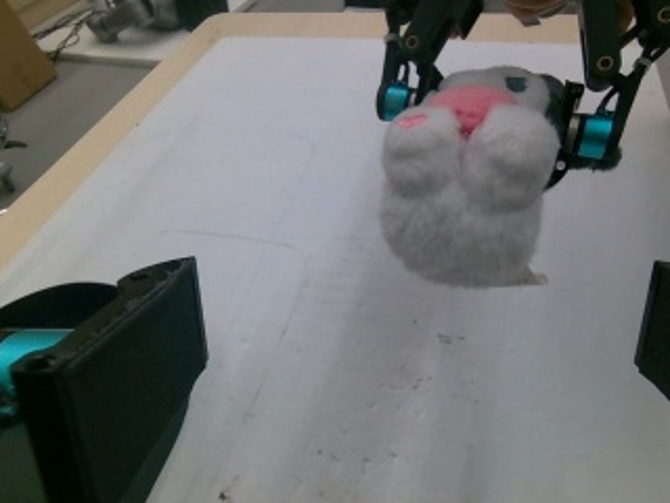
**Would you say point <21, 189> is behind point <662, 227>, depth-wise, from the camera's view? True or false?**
True

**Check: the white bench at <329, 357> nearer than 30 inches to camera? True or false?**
True

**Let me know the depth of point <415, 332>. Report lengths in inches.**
10.8

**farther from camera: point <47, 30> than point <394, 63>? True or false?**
True

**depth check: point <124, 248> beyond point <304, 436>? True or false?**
True

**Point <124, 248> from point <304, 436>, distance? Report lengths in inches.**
8.4

